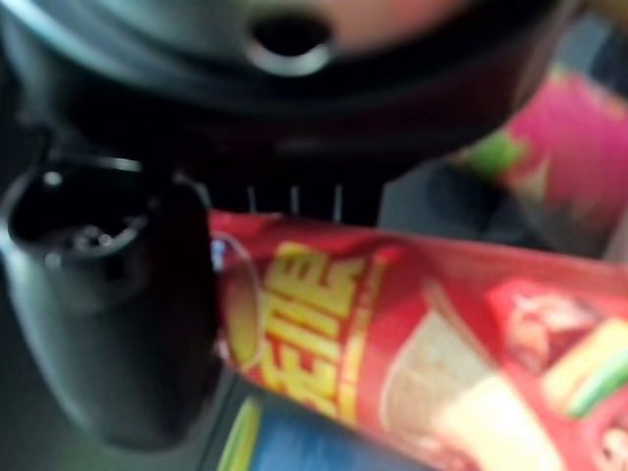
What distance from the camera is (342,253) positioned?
7.6 centimetres

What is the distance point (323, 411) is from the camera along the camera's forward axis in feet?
0.254

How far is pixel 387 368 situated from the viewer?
66 mm

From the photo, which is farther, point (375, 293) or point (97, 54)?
point (375, 293)

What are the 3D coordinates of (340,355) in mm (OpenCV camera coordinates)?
(6, 26, 69)

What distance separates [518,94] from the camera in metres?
0.053

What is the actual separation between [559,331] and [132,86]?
0.085 metres

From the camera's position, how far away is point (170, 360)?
67 mm

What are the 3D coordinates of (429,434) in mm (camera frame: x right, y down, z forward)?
(24, 39, 62)

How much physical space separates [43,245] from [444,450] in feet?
0.281

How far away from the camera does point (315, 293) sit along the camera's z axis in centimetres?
7.4

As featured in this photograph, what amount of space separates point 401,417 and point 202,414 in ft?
0.176

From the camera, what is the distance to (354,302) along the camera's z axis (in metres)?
0.071

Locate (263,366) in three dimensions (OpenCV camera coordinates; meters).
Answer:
(-0.014, 0.033, 0.081)

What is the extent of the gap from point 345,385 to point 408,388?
1.4cm

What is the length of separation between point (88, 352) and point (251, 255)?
4.0 centimetres

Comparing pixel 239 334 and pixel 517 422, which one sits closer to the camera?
pixel 517 422

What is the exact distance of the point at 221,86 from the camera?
4.5cm

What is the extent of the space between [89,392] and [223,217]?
5.4 cm

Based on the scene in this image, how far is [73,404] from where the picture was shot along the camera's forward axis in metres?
0.066
